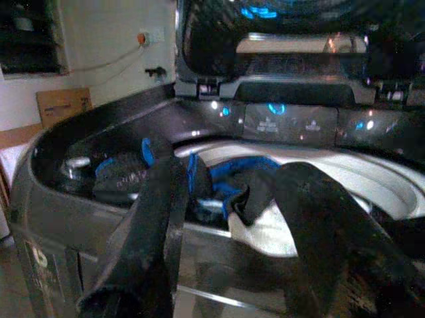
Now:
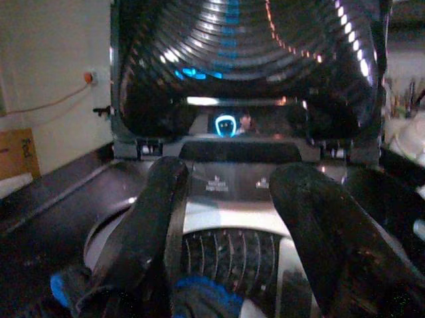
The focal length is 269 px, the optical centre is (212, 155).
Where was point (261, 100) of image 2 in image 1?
[320, 39]
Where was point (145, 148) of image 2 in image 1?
[203, 87]
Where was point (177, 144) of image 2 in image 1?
[234, 83]
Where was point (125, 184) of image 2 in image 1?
[185, 120]
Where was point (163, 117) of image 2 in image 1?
[223, 56]
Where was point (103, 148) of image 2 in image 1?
[165, 86]
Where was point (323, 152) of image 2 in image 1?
[379, 94]
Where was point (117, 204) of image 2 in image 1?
[178, 135]
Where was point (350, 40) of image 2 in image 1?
out of view
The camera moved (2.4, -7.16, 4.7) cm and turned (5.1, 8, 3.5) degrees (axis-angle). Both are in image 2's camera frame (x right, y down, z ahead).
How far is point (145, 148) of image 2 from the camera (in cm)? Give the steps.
Match in image 1: (203, 87)
Lens distortion: small
With the camera's turn undone = (203, 87) rotated by (-5.1, -8, -3.5) degrees = (162, 113)
Disparity in y = 113 − 148 = -35 px
Pixels from centre = 113 − 155 = -42 px
Depth = (focal length × move down − pixels from centre × move ahead) / disparity = (269 × (-7.16) − (-42) × 4.7) / (-35) = (-1926.04 − (-197.4)) / (-35) = -1728.64 / (-35) = 49.4 cm
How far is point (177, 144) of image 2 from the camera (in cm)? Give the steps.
Match in image 1: (234, 83)
Lens distortion: small
With the camera's turn undone = (234, 83) rotated by (-5.1, -8, -3.5) degrees = (193, 108)
Disparity in y = 108 − 144 = -36 px
Pixels from centre = 108 − 155 = -47 px
Depth = (focal length × move down − pixels from centre × move ahead) / disparity = (269 × (-7.16) − (-47) × 4.7) / (-36) = (-1926.04 − (-220.9)) / (-36) = -1705.14 / (-36) = 47.4 cm
